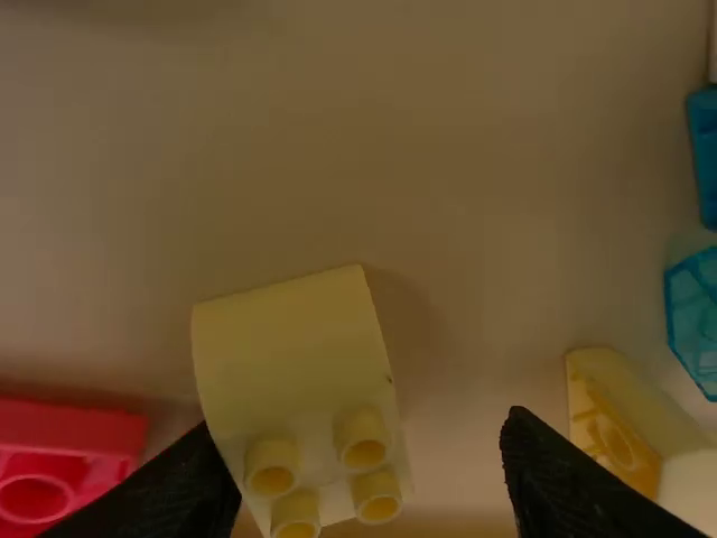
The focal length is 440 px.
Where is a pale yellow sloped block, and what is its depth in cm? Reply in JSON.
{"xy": [294, 371], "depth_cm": 7.1}
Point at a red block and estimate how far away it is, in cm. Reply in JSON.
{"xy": [67, 454], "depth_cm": 7.7}
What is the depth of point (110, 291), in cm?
7.5
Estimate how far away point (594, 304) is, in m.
0.101
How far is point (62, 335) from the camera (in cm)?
7.7
